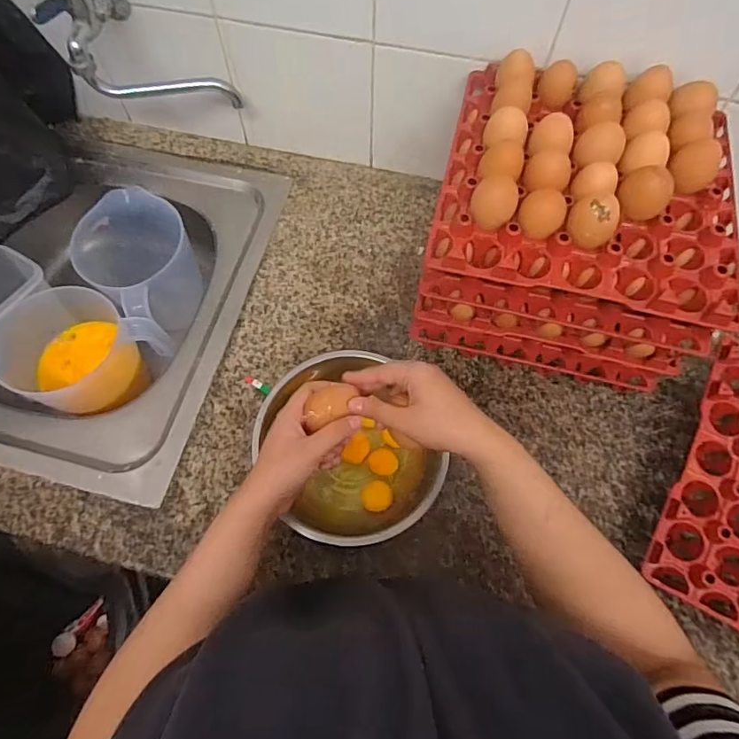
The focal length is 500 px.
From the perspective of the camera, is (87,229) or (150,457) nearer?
(150,457)

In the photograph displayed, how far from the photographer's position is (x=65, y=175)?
0.653 m

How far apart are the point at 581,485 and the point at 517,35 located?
51.3cm

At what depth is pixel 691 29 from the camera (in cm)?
49.6

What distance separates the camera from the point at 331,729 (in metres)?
0.236

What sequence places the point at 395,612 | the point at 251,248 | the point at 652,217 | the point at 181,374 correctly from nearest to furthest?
the point at 395,612
the point at 652,217
the point at 181,374
the point at 251,248

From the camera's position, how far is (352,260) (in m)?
0.698

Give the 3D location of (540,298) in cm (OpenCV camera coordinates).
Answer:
(17.6, -7.5, 51.6)

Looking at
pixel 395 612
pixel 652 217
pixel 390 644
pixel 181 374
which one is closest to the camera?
pixel 390 644

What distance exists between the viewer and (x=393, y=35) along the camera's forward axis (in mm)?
571

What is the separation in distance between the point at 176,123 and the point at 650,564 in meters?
0.885

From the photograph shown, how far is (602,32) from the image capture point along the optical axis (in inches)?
20.35

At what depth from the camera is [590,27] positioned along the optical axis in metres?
0.514

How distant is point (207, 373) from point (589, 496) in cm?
47.7

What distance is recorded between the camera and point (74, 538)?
21.64 inches

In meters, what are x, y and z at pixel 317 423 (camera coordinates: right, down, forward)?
(-0.045, 0.046, 0.437)

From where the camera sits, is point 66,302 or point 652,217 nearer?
point 652,217

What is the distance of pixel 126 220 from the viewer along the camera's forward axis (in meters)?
0.725

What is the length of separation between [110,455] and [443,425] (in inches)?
16.16

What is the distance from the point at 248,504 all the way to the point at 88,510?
0.278 meters

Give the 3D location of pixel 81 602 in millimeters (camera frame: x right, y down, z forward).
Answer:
(-606, 487, 1065)

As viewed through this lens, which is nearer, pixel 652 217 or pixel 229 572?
pixel 229 572

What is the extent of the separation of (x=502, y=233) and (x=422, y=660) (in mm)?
362
